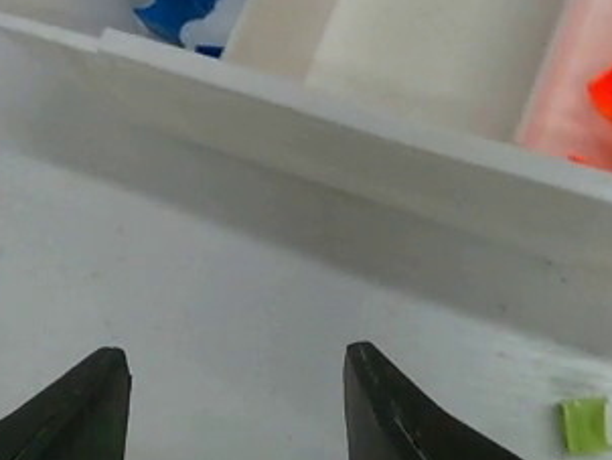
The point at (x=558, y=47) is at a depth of 262 mm.
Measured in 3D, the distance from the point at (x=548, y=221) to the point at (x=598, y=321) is 58 mm.
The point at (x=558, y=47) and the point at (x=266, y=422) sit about 156 mm from each other.
